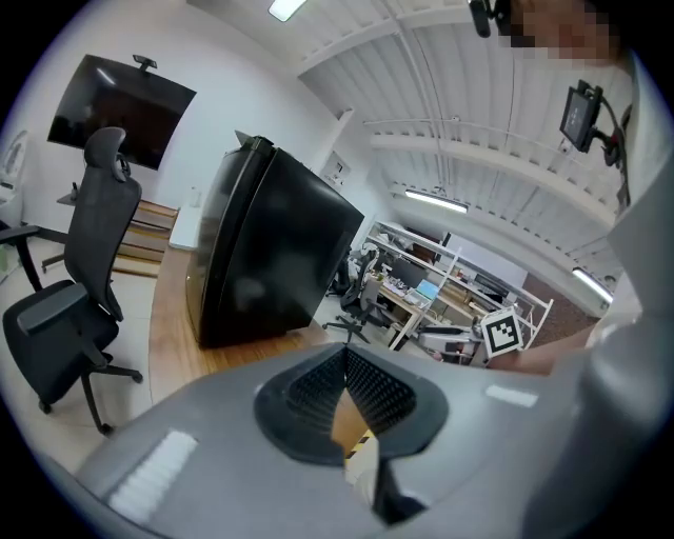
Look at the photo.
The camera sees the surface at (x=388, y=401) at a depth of 0.2 ft.
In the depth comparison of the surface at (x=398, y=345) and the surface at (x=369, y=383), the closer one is the surface at (x=369, y=383).
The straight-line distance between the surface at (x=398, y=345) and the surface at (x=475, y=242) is 10.2 ft.
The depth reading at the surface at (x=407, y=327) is 6.2 ft.
